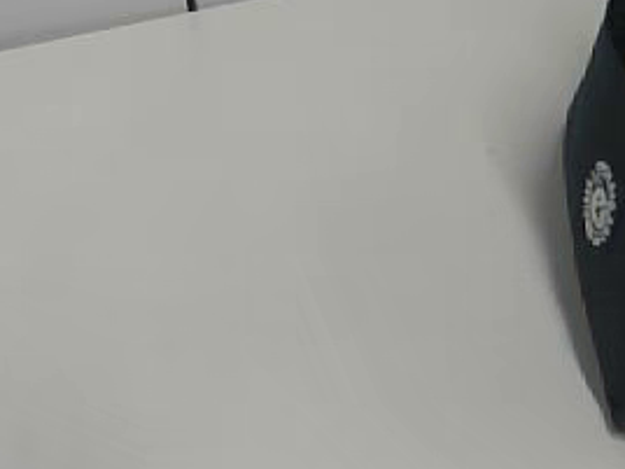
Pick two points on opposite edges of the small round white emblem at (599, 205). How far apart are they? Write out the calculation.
Actual size ≈ 3.4 cm
Endpoints: (599, 162), (599, 246)
Size in pixels = 246 − 162 = 84 px
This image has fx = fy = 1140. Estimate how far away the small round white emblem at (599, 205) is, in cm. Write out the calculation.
Distance = focal length × actual size / size in pixels = 1140 × 3.4 / 84 = 46.1 cm
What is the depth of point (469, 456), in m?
0.428
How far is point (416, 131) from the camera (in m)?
0.587
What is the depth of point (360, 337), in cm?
47.9
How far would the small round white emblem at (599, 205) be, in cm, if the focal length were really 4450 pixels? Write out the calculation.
Distance = focal length × actual size / size in pixels = 4450 × 3.4 / 84 = 180.1 cm
